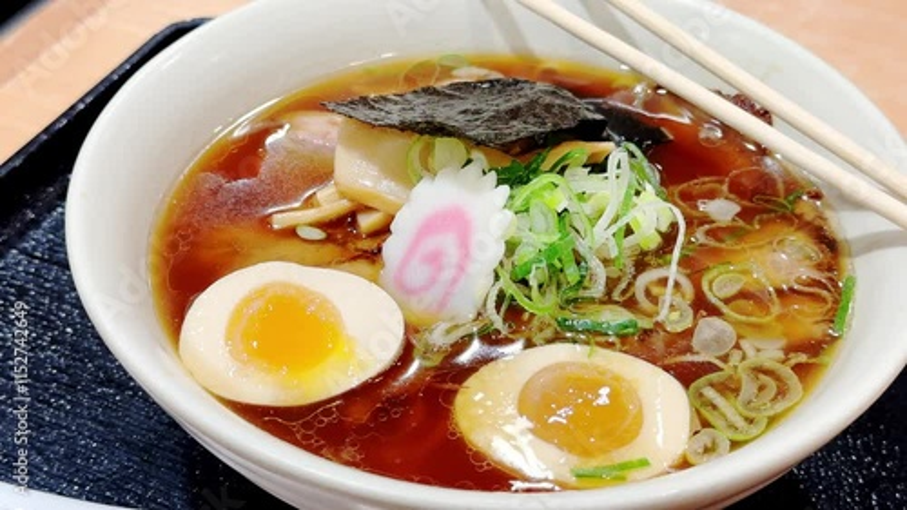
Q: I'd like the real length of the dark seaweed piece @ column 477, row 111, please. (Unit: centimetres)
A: 7.3
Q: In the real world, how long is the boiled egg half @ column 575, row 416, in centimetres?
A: 5.5
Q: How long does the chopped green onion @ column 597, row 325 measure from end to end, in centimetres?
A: 2.0
